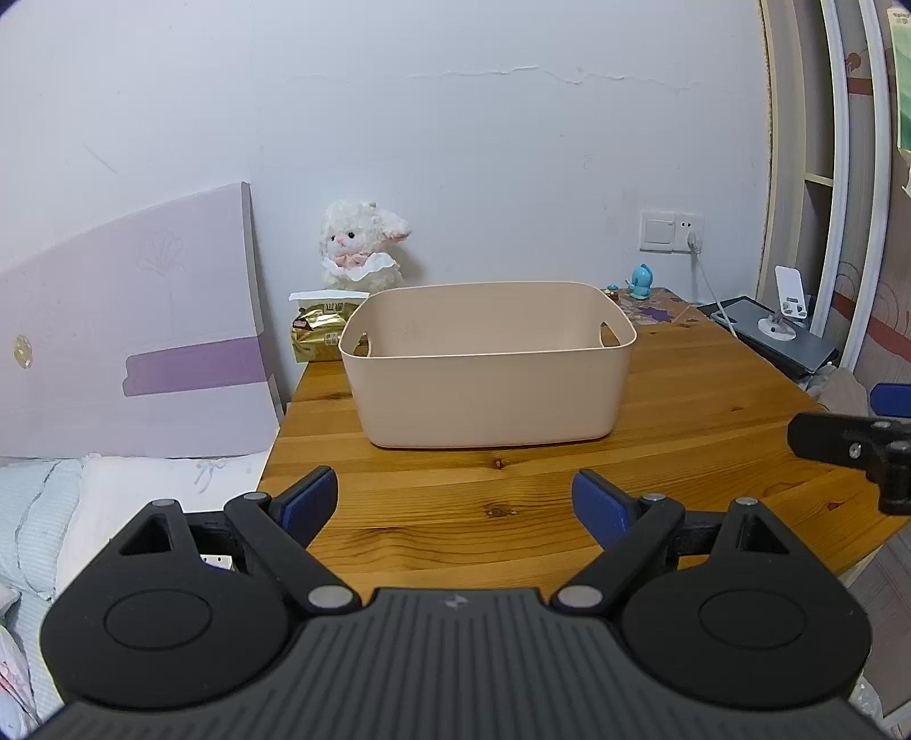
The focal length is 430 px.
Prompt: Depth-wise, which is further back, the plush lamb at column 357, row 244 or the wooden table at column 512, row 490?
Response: the plush lamb

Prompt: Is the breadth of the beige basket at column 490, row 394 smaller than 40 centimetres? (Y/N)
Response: Y

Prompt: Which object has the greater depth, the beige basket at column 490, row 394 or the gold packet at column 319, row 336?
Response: the gold packet

